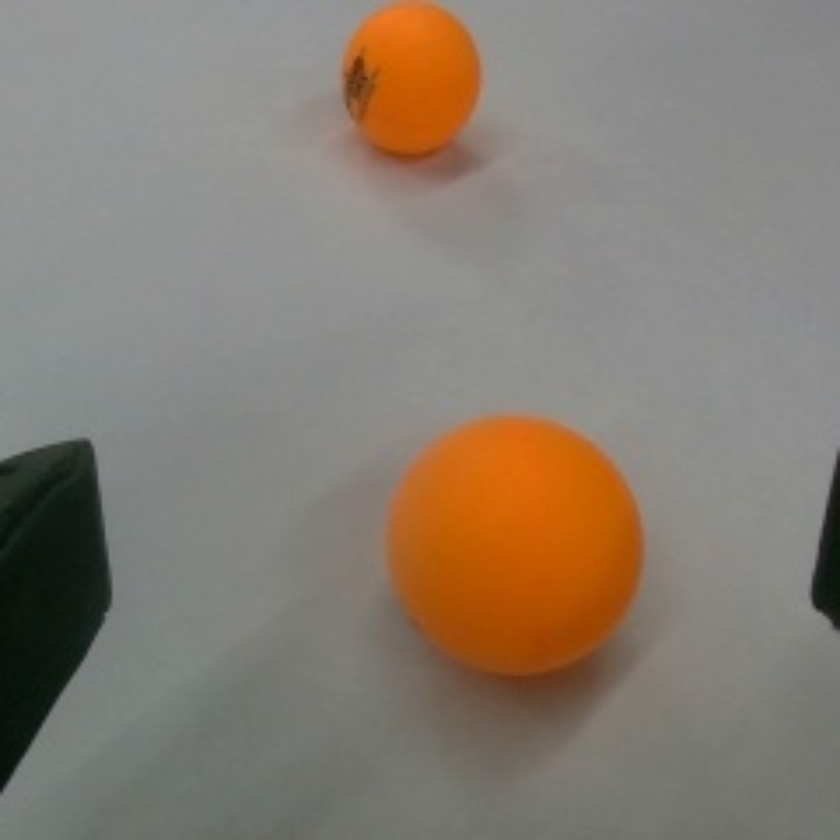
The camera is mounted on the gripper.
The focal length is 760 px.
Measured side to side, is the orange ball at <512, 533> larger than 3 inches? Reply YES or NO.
NO.
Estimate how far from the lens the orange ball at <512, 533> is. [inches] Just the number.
4.2
